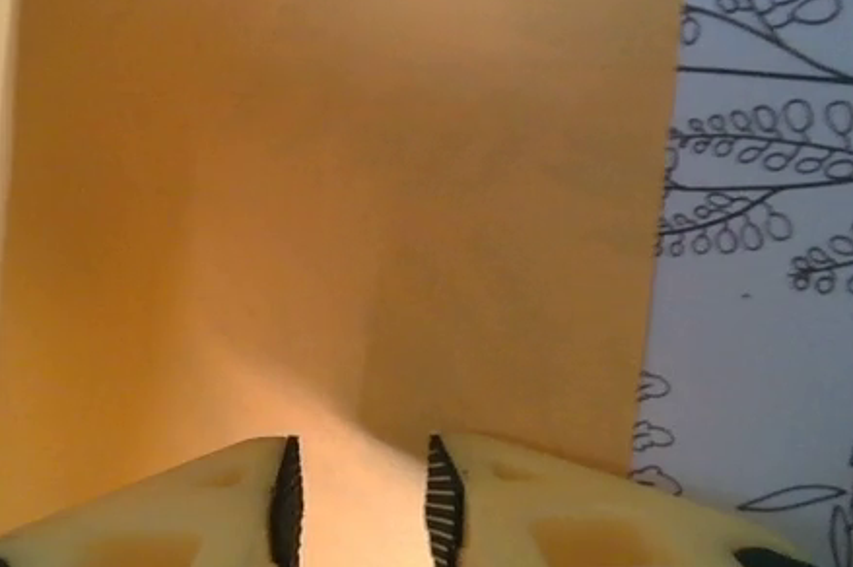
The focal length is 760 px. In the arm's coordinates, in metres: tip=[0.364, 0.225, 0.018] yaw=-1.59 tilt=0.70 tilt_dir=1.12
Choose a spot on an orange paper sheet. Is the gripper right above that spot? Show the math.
Orange paper sheet: at (272, 136)
Where the gripper would land: (397, 448)
Offset right in the picture: about -0.019 m
Offset up in the picture: about 0.040 m
Picture right, in the arm's axes = (cos(yaw), sin(yaw)) = (cos(-1.59), sin(-1.59)) = (-0.019, -1.000)
Picture up, in the arm's axes = (-sin(yaw), cos(yaw)) = (1.000, -0.019)
Move = offset right * picture right + offset up * picture up = -0.019 * (-0.019, -1.000) + 0.040 * (1.000, -0.019) = (0.040, 0.018) m
Target = tip + move = (0.364, 0.225) + (0.040, 0.018) = (0.404, 0.243) m
Distance to move = sqrt(0.040^2 + 0.018^2) = 0.044 m
Lined up (within 0.02 m)? 0.044 >= 0.02, so no
